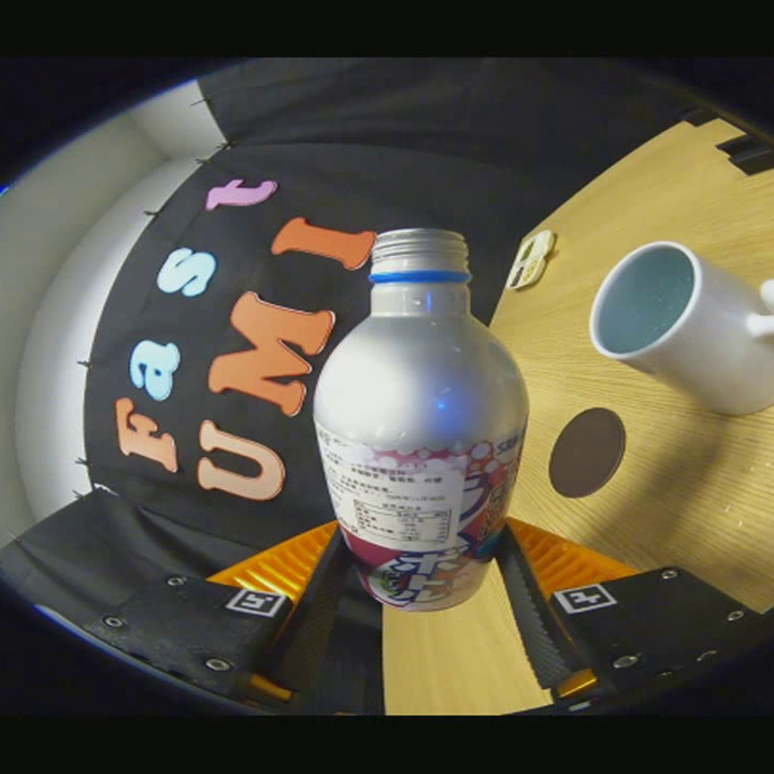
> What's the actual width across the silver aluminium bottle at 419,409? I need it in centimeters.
5.8
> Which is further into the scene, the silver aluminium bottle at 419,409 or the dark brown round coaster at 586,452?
dark brown round coaster
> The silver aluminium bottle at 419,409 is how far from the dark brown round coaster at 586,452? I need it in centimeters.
18.2
